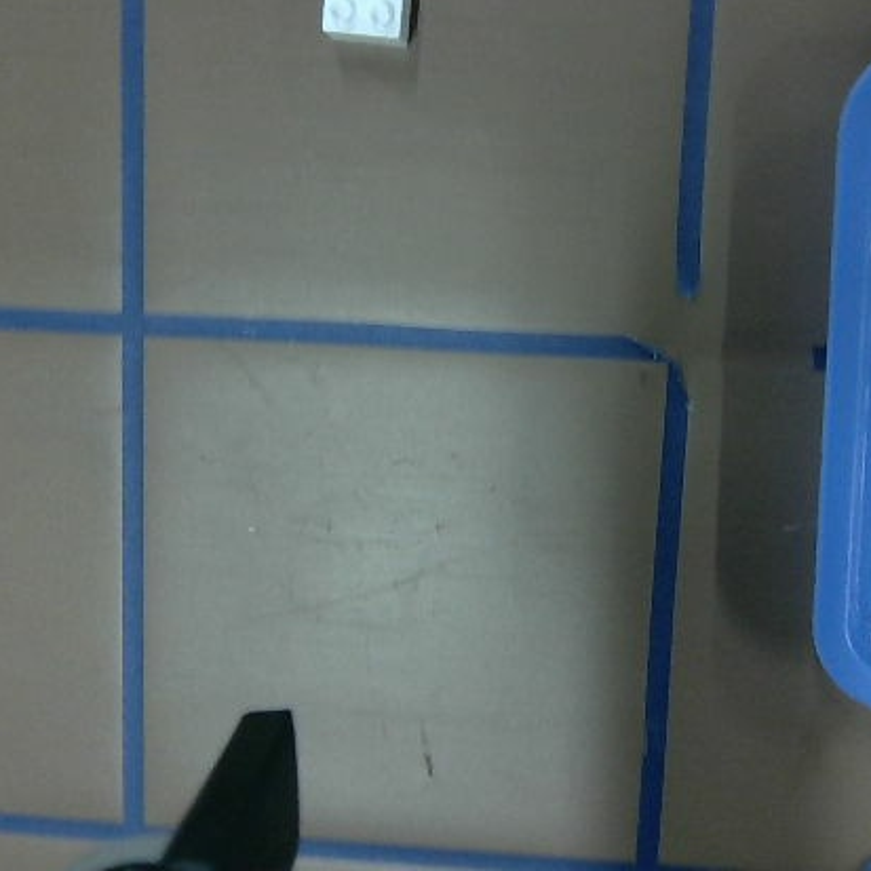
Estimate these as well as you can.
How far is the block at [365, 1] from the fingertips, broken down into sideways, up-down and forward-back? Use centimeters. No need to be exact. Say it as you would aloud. Eight centimetres left; eighteen centimetres up; twenty-six centimetres forward
